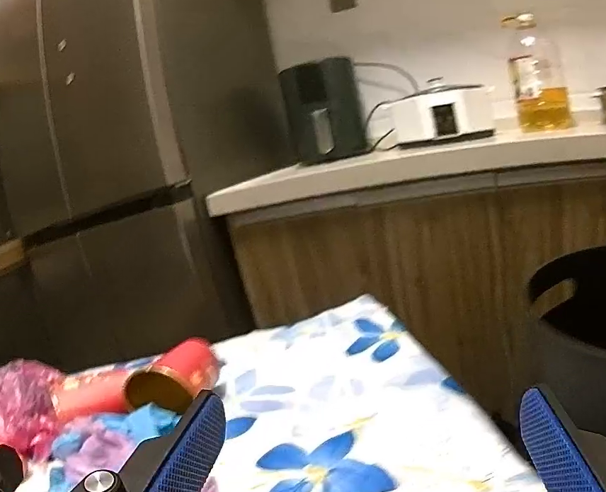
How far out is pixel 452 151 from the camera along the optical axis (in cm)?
77.8

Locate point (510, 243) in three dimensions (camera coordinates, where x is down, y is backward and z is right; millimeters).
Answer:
(-11, -796, 413)

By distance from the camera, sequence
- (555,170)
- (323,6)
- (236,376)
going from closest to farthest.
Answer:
(236,376) < (555,170) < (323,6)

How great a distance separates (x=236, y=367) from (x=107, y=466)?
0.218m

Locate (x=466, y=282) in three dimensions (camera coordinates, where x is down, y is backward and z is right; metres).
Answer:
(0.073, -0.852, 0.340)

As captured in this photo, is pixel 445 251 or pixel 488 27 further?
pixel 488 27

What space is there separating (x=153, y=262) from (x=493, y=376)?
82.8cm

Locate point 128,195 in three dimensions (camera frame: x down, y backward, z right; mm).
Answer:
(-119, -934, -404)

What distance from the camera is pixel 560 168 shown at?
2.358 feet

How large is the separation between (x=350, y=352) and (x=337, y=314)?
0.114 m

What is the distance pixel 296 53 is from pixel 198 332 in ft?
3.198

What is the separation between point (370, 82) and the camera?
132.3 cm

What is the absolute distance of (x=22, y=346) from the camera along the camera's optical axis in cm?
122.6

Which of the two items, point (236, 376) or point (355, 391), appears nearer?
point (355, 391)

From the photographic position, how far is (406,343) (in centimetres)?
43.8

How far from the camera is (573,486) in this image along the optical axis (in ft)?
0.219

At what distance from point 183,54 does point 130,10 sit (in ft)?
0.614

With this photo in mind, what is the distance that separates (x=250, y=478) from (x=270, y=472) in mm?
14

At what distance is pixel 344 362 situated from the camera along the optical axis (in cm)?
43.4

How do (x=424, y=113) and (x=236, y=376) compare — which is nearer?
(x=236, y=376)

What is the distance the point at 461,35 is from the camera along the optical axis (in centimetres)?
118.2

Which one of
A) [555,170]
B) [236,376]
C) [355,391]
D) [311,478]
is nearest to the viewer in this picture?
[311,478]

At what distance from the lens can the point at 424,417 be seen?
1.019 ft
